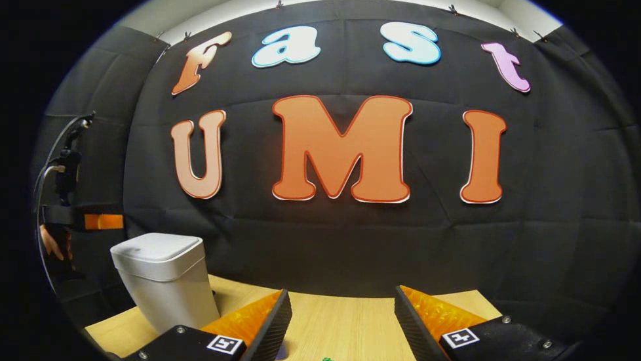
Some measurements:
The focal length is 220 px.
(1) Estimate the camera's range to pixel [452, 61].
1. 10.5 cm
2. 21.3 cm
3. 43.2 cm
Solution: 3
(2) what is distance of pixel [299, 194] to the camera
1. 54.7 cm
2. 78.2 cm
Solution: 1
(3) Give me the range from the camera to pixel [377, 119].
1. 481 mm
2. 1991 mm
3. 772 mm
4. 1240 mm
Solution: 1
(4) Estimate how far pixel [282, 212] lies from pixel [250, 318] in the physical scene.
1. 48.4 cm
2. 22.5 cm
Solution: 1
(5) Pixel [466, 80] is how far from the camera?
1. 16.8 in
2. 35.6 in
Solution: 1
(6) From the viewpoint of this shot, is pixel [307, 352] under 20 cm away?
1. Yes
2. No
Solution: 2
